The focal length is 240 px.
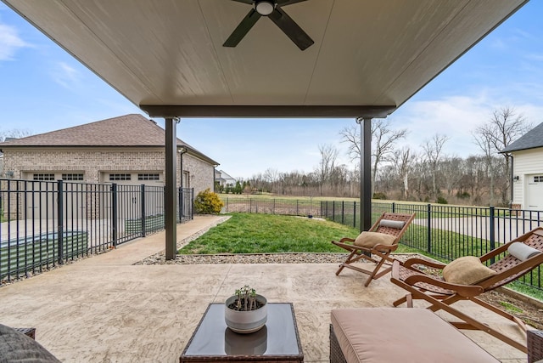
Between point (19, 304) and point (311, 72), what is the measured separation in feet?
14.1

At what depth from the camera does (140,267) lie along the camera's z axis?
13.2ft

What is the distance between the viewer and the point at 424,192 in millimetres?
15922

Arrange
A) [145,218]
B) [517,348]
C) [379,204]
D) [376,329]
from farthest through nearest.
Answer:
[379,204] → [145,218] → [517,348] → [376,329]

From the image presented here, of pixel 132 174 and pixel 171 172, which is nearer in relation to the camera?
pixel 171 172

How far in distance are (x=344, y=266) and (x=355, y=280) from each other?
0.95 ft

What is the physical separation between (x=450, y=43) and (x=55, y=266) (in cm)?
630

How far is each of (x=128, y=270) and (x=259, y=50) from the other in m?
3.73

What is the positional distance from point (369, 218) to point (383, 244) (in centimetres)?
102

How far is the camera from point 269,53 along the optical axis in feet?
8.82

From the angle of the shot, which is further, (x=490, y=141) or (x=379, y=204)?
(x=490, y=141)

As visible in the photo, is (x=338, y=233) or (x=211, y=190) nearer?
(x=338, y=233)

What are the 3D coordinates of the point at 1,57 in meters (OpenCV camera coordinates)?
(-14.81, -6.79, 13.36)

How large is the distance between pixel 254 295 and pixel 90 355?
1404mm

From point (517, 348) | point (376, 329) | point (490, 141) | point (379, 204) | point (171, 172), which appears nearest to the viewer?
point (376, 329)

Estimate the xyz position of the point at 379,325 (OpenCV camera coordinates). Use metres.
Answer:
(0.63, 0.84, 1.43)

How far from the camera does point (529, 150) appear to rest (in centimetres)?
973

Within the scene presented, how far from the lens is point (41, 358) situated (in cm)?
77

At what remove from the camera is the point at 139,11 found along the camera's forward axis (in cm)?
205

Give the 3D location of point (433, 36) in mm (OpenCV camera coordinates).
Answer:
(1579, -1401, 2369)

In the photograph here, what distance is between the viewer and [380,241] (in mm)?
3496

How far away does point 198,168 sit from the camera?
40.8 ft

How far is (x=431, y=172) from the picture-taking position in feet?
54.0
